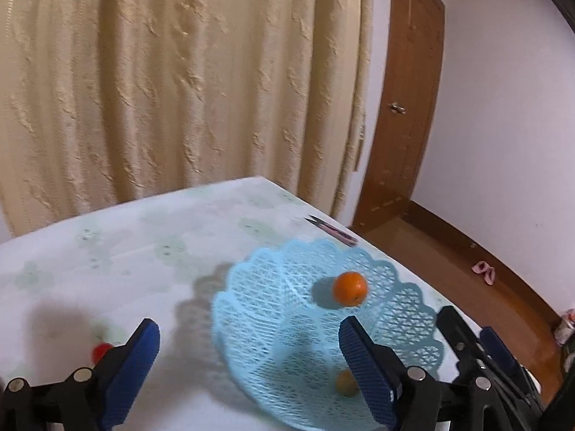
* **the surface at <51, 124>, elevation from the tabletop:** 16.8 cm
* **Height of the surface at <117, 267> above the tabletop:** 0.0 cm
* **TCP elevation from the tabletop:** 11.3 cm
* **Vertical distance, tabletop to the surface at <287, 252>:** 4.6 cm
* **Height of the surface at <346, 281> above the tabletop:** 4.3 cm
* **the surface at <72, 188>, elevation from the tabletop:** 2.0 cm
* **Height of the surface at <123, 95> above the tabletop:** 19.6 cm
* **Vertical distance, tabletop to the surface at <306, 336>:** 0.0 cm
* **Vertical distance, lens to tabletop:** 22.1 cm
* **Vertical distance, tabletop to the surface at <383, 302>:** 2.5 cm
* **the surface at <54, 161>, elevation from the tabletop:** 8.0 cm
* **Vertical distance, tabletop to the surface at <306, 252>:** 4.5 cm
